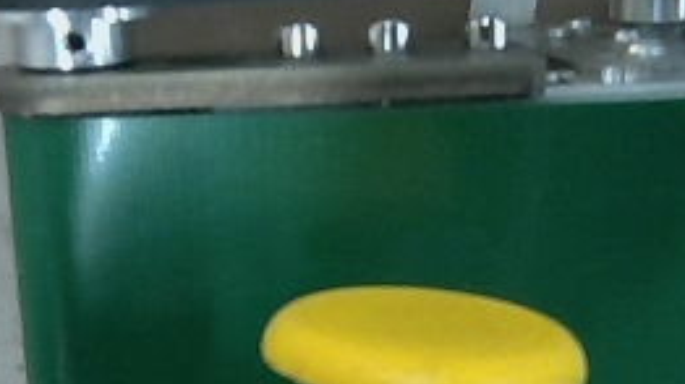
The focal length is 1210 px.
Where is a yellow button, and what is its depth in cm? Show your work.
Position in the image: (424, 348)
Endpoints: (264, 358), (585, 374)
Size in pixels = sqrt((585 - 264)^2 + (374 - 358)^2) = 321 px
Actual size: about 3.8 cm
Distance from the camera = focal length * actual size / size in pixels = 1210 * 3.8 / 321 = 14.3 cm
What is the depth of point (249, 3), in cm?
18.1
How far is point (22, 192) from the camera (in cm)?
17.7
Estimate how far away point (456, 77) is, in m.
0.18
